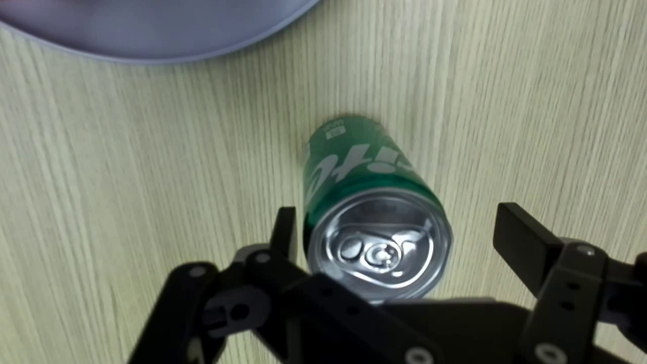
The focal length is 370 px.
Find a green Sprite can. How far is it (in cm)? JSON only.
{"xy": [366, 167], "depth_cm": 14.1}
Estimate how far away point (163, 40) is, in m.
0.19
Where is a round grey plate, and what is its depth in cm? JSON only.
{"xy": [167, 30], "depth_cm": 18.7}
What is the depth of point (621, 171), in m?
0.25
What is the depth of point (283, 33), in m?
0.20
